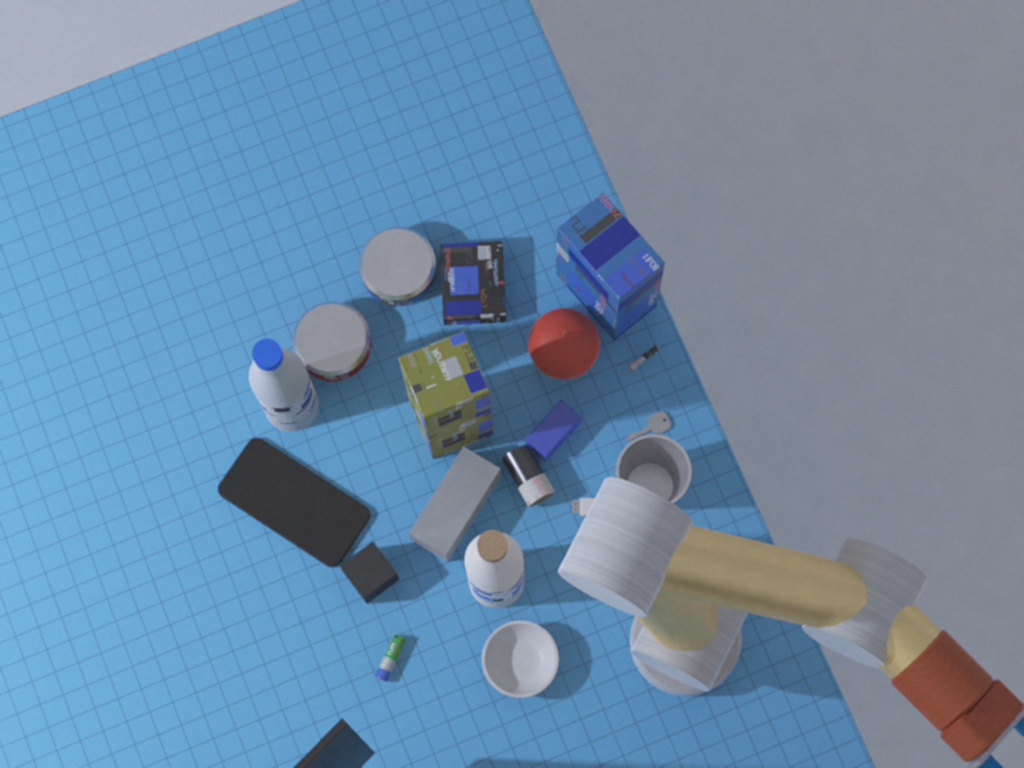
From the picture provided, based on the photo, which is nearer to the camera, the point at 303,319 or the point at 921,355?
the point at 303,319

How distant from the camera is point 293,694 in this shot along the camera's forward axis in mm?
2366

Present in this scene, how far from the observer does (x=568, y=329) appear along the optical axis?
2.385 metres

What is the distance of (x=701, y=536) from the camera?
2.035 m

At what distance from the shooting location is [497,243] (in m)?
2.457

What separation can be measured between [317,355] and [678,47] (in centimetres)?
112.8

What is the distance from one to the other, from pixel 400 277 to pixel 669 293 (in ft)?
2.868

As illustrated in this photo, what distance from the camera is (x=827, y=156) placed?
3.286 meters

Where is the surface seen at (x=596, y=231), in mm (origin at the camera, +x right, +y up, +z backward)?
(88, 160, -2309)

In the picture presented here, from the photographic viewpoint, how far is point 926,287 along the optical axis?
3.236 meters

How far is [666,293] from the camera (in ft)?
10.626

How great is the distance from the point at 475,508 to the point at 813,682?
40.7 centimetres

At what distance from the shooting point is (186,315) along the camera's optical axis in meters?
2.469

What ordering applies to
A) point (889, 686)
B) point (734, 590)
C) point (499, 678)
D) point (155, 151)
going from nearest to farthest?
1. point (734, 590)
2. point (499, 678)
3. point (155, 151)
4. point (889, 686)

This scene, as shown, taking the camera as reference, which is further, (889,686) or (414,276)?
(889,686)

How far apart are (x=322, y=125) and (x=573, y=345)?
15.93 inches

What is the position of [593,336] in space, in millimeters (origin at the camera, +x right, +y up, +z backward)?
(89, 52, -2396)

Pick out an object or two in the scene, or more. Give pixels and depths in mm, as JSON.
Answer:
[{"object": "battery", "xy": [390, 658], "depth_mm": 2360}]
